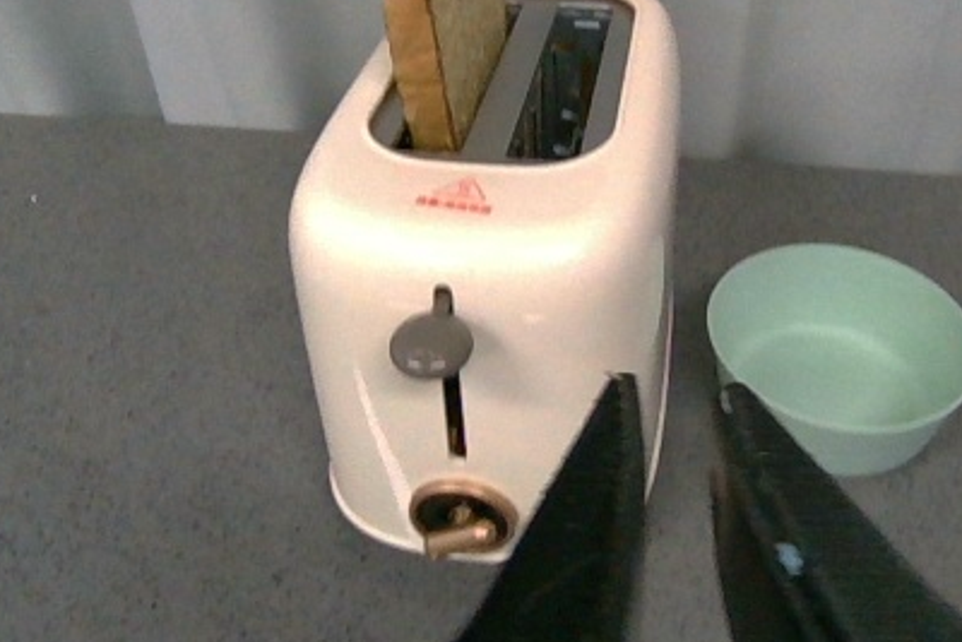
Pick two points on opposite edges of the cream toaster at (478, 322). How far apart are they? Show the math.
True size ≈ 17.3 cm
Endpoints: (472, 555), (486, 87)
Size in the image = √((486 - 472)² + (555 - 87)²) = 468 px
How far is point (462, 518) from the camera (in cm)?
34.0
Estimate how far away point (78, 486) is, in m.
0.408
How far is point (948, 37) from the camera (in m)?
0.578
